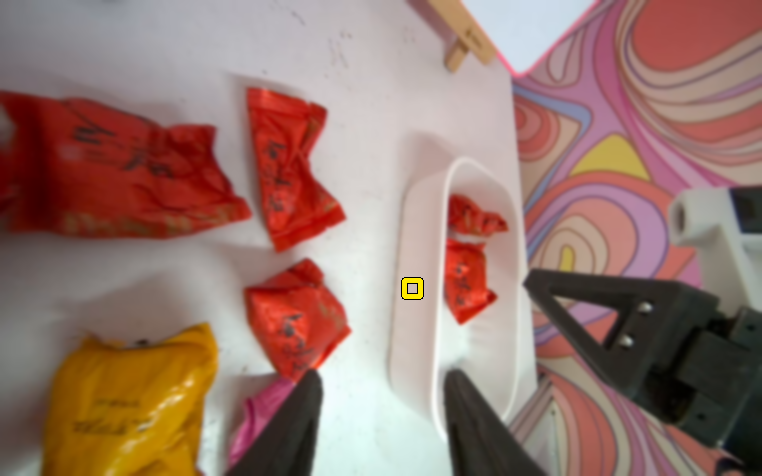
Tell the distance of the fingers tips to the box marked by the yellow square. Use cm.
About 15.9cm.

